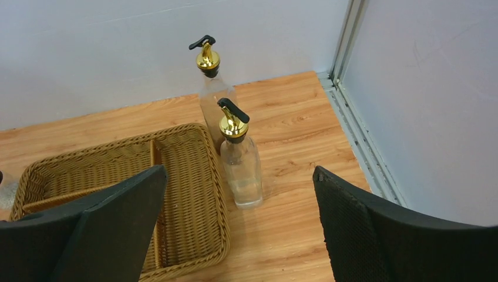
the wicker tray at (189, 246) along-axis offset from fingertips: 7.1 cm
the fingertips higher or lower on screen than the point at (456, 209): Higher
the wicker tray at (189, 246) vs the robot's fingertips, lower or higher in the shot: Lower
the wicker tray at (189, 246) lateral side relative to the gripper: Left
